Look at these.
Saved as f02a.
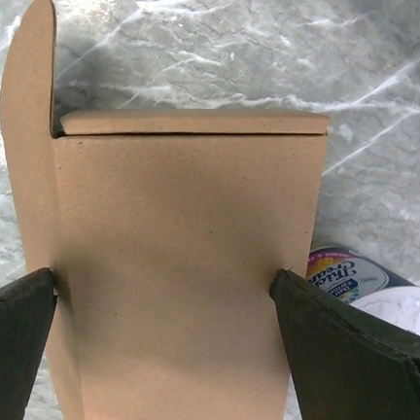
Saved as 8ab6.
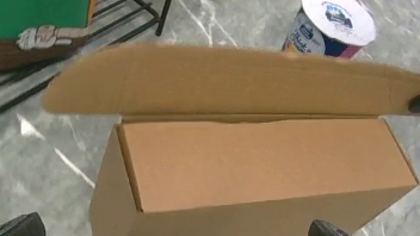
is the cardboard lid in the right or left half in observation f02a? left
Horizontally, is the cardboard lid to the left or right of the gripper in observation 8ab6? left
